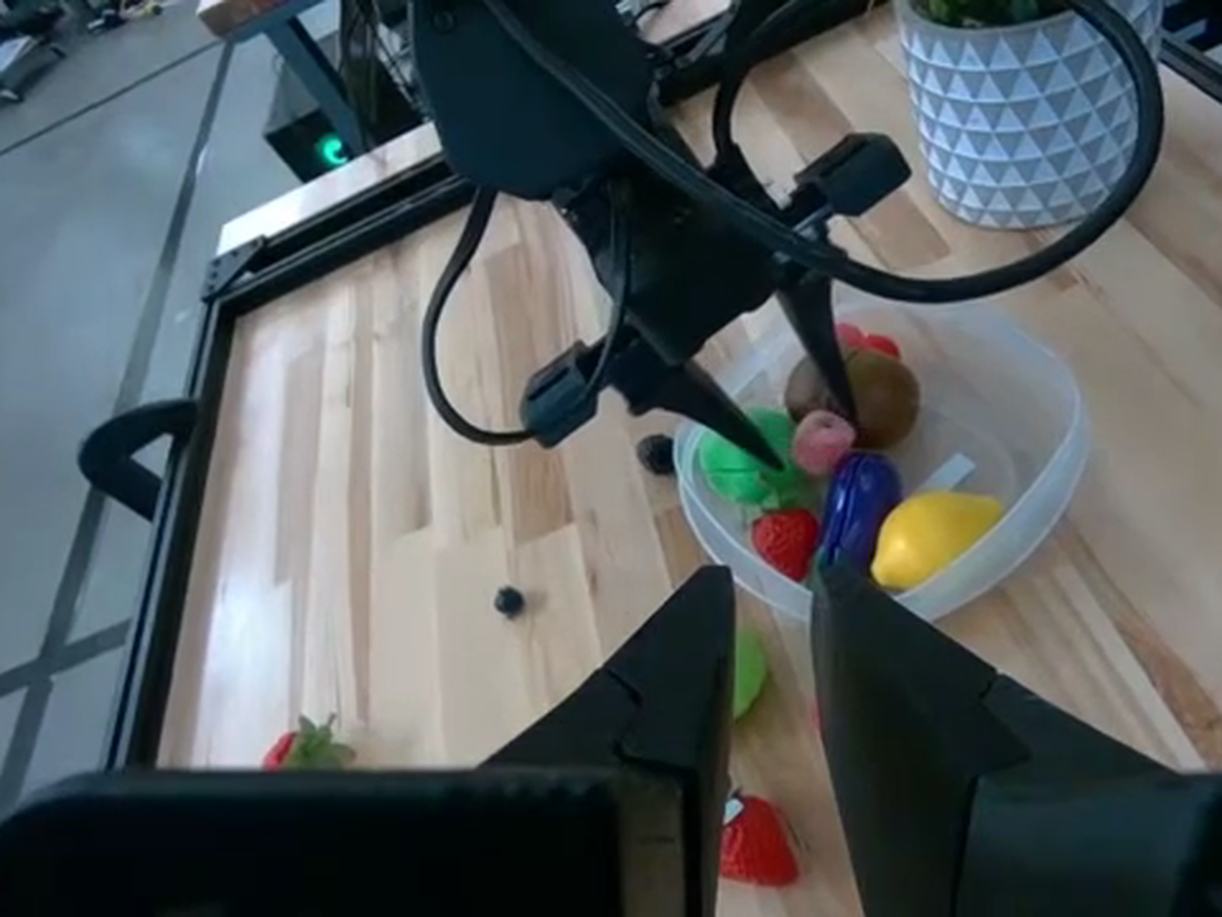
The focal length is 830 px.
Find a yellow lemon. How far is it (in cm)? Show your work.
Position in the image: (940, 520)
Edges: (905, 500), (953, 559)
Size in the image = sqrt((953 - 905)^2 + (559 - 500)^2) = 76 px
Actual size: about 3.1 cm
Depth = focal length * actual size / size in the image = 830 * 3.1 / 76 = 33.9 cm
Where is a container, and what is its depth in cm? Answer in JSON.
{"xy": [1001, 408], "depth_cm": 41.5}
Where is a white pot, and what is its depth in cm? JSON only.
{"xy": [1019, 87], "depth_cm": 40.7}
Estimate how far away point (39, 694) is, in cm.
182.2
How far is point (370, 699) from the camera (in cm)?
44.1
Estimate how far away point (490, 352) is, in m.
0.58
